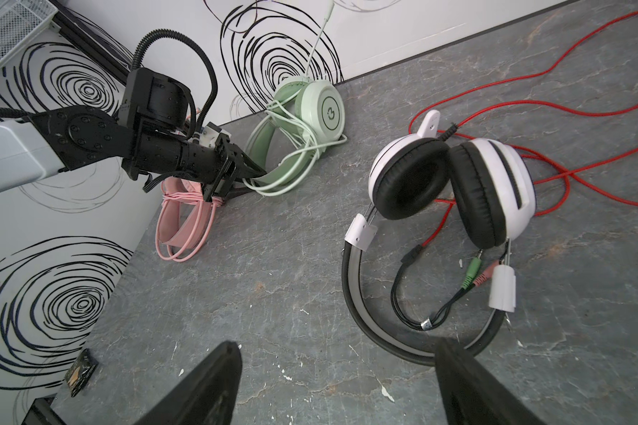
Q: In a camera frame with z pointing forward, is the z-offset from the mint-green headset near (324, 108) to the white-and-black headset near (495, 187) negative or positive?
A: negative
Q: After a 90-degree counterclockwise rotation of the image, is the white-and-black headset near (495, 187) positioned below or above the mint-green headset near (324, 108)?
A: above
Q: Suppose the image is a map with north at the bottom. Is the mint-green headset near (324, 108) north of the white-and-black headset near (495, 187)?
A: no
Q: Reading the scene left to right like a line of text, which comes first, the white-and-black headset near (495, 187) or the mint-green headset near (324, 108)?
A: the mint-green headset
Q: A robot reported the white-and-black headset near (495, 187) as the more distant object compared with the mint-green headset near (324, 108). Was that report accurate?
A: no
